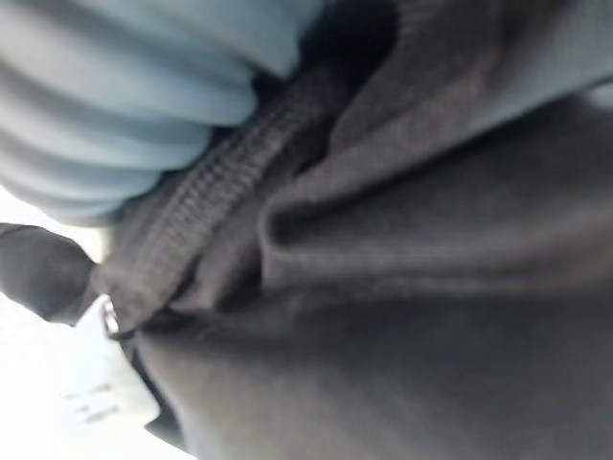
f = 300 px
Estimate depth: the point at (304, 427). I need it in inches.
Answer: 2.6 in
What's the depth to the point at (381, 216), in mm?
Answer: 61 mm
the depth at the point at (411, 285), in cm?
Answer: 6.1 cm
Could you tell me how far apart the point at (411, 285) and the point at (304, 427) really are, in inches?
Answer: 1.5 in
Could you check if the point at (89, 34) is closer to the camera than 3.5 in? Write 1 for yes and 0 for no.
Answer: 1
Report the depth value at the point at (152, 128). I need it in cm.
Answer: 6.6 cm
